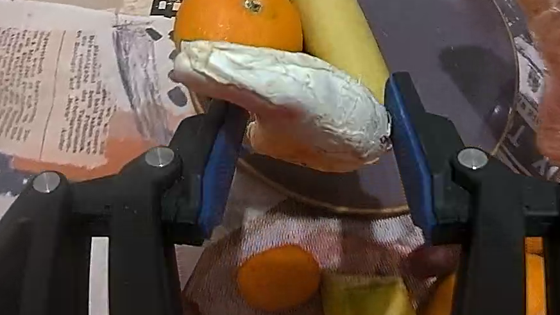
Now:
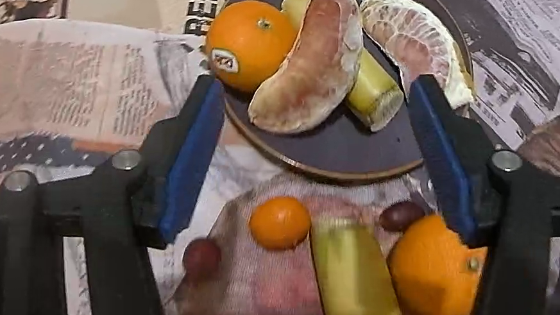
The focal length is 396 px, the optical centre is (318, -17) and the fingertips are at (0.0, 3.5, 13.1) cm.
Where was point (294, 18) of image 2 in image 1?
out of view
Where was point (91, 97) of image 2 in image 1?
[33, 101]
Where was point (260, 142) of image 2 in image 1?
[248, 166]
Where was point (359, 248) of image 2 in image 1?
[386, 312]
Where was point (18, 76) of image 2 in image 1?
out of view
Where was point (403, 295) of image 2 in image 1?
out of view
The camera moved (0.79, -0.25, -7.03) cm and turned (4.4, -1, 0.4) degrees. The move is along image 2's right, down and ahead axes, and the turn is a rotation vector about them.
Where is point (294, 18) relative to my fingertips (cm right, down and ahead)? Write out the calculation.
In image 1: out of view, so can't triangulate
Estimated depth: about 27.6 cm
Right of the camera = (x - centre x) * depth / focal length = (294 - 318) * 27.6 / 396 = -1.7 cm
Down from the camera = (y - centre y) * depth / focal length = (18 - (-17)) * 27.6 / 396 = 2.4 cm
From the fingertips = (right, down, depth) - fingertips = (-1.7, 2.4, 27.6) - (0.0, 3.5, 13.1) = (-1.7, -1.1, 14.5) cm
If I closed now, would that point be between the fingertips? no
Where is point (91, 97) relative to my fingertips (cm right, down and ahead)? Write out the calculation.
In image 1: (33, 101)
Lens distortion: too large to triangulate
Estimated depth: about 22.8 cm
Right of the camera: about -15.4 cm
Down from the camera: about 7.7 cm
From the fingertips = (right, down, depth) - fingertips = (-15.4, 7.7, 22.8) - (0.0, 3.5, 13.1) = (-15.4, 4.2, 9.7) cm
If I closed now, would that point be between the fingertips? no
